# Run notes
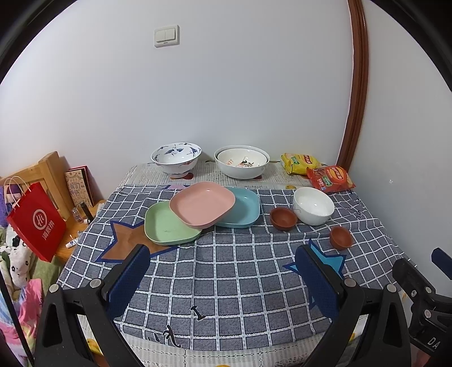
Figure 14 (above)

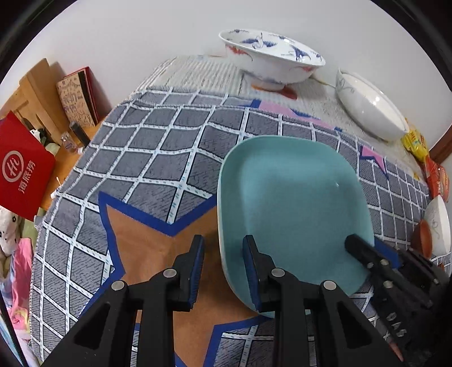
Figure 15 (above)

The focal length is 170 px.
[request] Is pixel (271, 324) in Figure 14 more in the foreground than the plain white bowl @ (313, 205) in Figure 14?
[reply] yes
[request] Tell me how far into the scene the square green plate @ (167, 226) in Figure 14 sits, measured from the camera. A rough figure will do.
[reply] roughly 41 centimetres
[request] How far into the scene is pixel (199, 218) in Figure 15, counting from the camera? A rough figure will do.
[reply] roughly 14 centimetres
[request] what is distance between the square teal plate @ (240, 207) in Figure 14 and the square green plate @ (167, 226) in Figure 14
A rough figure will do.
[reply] roughly 20 centimetres
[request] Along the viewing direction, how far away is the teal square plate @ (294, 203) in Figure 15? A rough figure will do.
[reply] roughly 14 centimetres
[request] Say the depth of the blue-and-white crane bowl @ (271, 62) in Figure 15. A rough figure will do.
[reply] roughly 17 centimetres
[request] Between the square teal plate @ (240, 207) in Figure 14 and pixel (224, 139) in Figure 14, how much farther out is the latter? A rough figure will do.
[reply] roughly 19 centimetres
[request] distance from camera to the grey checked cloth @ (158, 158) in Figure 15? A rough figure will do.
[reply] roughly 16 centimetres
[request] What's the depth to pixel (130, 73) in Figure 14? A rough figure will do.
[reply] roughly 46 centimetres
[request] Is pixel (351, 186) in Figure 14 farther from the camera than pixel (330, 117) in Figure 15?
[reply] yes
